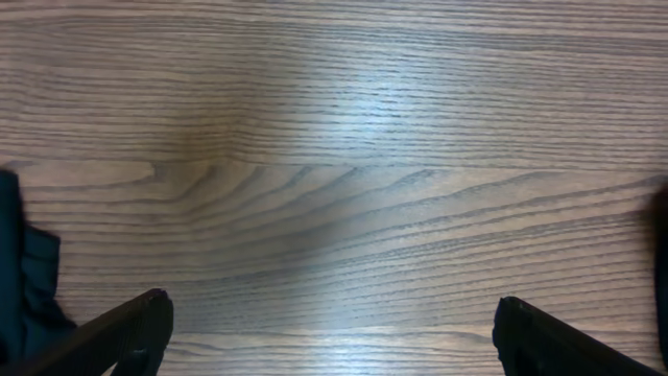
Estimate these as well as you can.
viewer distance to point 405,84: 0.23 m
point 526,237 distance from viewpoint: 0.25 m
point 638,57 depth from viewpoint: 0.24 m
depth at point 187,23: 0.21 m
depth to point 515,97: 0.23 m
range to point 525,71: 0.23 m
